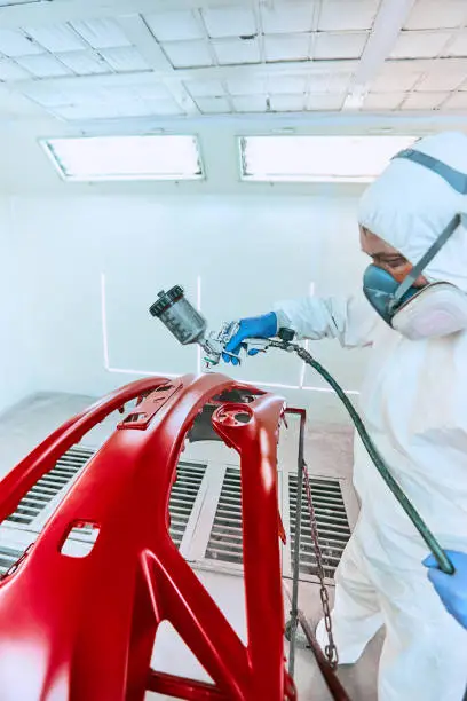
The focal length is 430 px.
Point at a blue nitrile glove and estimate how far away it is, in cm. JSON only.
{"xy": [251, 331], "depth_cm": 106.7}
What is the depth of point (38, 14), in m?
0.96
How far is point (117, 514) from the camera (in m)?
0.62
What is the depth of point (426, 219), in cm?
71.0
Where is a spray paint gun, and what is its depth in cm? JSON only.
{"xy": [198, 327], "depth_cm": 102.3}
